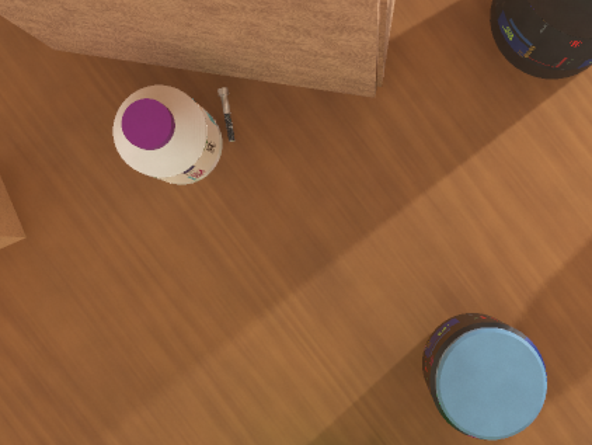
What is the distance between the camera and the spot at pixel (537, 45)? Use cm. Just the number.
72.1
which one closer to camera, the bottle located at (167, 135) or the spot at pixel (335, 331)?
bottle located at (167, 135)
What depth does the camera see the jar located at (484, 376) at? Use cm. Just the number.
68.0
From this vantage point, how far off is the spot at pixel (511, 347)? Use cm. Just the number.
67.9
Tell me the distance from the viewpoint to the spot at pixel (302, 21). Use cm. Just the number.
58.1
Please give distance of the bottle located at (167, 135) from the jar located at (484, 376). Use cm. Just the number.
23.5
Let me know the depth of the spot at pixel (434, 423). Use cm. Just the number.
81.4
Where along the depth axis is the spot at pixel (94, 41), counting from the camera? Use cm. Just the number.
76.4
